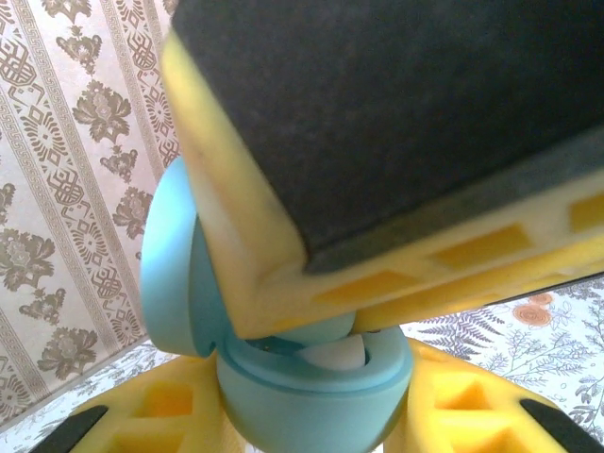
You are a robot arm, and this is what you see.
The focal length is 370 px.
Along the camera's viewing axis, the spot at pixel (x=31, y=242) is 41.7 centimetres out.
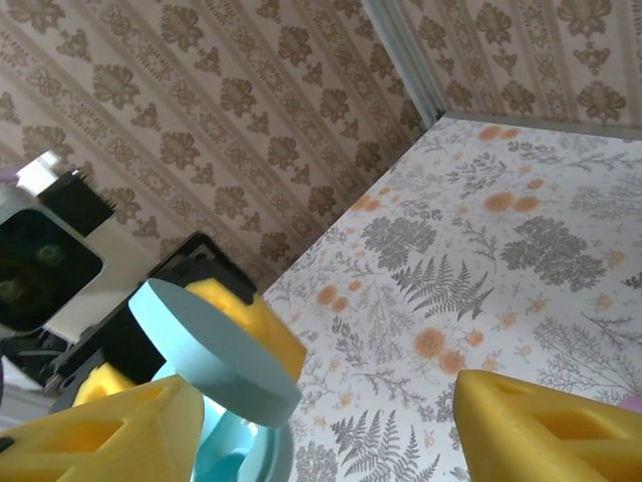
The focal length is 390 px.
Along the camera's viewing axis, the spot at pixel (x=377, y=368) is 51.3 centimetres out.
